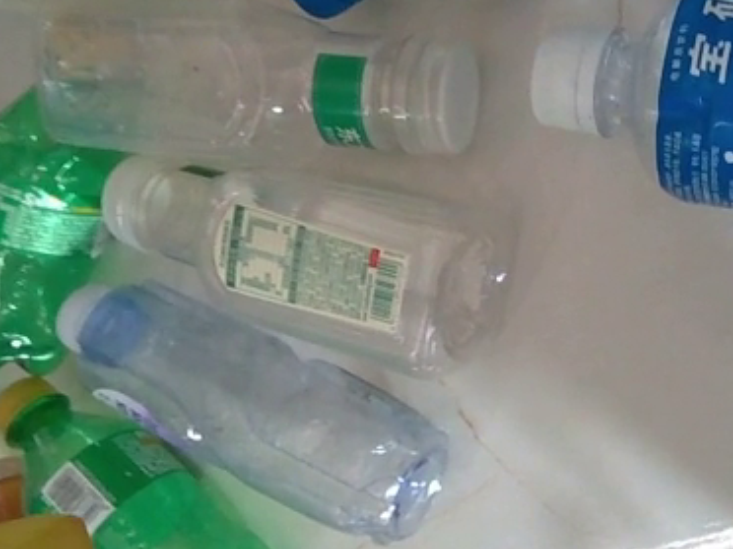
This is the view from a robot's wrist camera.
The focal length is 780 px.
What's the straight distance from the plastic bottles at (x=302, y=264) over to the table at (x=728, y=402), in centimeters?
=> 14.8cm
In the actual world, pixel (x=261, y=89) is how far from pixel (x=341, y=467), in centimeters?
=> 13.2cm
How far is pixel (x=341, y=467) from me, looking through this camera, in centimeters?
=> 26.9cm
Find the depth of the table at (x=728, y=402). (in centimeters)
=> 24.4cm
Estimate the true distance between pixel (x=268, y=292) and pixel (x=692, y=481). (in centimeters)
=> 15.9cm
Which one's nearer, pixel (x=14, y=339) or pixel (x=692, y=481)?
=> Pixel (x=692, y=481)
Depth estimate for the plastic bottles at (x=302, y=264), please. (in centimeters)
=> 25.9cm
